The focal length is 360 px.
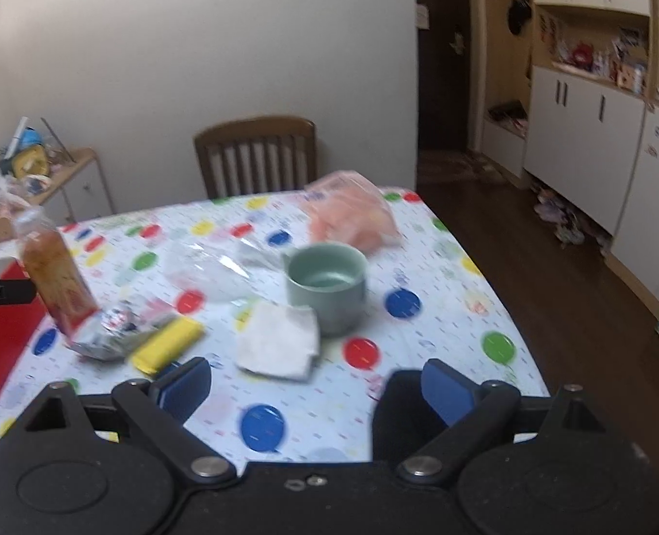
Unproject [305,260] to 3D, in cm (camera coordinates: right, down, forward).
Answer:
(-2.7, -0.7, 40.0)

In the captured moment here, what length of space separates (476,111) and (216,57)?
7.776 feet

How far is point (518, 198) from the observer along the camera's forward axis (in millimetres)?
2250

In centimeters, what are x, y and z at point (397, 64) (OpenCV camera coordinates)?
(25.0, -73.9, 115.2)

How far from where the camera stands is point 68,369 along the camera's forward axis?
34.5cm

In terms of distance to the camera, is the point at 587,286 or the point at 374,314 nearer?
the point at 374,314

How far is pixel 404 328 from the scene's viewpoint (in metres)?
0.389

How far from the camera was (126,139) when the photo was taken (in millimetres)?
1150

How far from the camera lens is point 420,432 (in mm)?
232

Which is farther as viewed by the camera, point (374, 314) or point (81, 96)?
point (81, 96)

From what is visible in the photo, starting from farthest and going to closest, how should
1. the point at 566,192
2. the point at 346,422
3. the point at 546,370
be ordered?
the point at 566,192, the point at 546,370, the point at 346,422

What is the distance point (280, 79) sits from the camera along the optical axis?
3.736 feet

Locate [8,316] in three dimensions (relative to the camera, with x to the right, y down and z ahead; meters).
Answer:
(-0.437, 0.063, 0.345)

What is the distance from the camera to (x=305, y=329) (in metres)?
0.358

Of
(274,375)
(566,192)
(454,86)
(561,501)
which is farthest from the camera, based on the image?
(454,86)

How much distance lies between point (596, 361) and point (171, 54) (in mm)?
1968

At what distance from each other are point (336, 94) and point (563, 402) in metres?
1.298

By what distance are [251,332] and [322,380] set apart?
9.4 cm

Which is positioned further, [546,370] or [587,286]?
[587,286]

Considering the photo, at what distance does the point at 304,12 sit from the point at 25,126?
1.110m

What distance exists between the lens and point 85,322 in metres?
0.374

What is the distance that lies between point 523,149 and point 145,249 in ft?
8.276

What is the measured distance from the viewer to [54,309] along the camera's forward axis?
339mm
